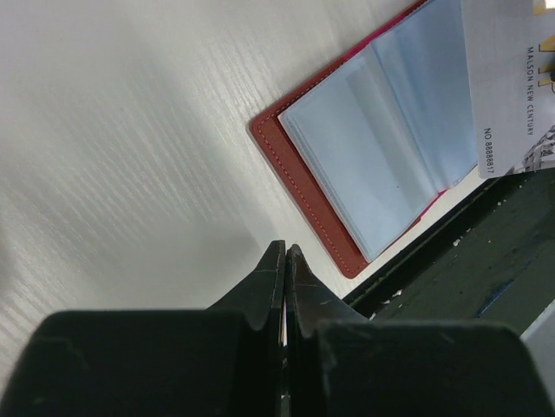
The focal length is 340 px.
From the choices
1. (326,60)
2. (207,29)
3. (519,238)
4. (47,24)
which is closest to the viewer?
(47,24)

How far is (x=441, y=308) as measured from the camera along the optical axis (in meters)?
0.229

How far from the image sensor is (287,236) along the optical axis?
17.3 centimetres

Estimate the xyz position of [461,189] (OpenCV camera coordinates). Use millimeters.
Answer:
(118, -13, 222)

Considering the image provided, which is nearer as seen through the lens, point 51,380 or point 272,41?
point 51,380

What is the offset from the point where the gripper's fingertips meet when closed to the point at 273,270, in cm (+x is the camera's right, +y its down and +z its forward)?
(-0.4, 0.0, -4.1)

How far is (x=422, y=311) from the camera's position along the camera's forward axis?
0.223m

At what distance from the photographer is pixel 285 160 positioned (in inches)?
6.44

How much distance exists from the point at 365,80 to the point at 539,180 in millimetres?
174

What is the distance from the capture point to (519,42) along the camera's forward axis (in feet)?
0.426

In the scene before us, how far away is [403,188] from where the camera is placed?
0.193m

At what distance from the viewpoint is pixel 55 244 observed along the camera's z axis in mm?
132

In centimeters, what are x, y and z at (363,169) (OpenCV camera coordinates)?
(4.3, -2.1, 17.8)

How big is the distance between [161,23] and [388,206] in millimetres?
141

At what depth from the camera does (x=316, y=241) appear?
0.181 m

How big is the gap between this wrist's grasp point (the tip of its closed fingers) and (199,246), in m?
0.039

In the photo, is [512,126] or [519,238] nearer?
[512,126]

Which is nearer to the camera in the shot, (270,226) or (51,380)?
(51,380)

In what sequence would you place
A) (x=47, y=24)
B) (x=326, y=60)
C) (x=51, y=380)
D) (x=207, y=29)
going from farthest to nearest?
(x=326, y=60) → (x=207, y=29) → (x=47, y=24) → (x=51, y=380)

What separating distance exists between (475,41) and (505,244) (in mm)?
168

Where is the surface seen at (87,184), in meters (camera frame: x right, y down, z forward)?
(-0.077, -0.010, 0.132)

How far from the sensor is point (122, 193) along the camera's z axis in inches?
5.44

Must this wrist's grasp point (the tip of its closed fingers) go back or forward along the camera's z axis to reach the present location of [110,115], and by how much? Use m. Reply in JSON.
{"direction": "back", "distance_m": 0.018}

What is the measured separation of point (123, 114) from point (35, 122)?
3.0cm

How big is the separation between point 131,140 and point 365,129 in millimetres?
112

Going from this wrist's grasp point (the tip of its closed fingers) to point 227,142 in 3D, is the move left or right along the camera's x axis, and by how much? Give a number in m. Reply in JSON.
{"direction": "left", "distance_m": 0.025}

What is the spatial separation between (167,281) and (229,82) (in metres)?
0.092
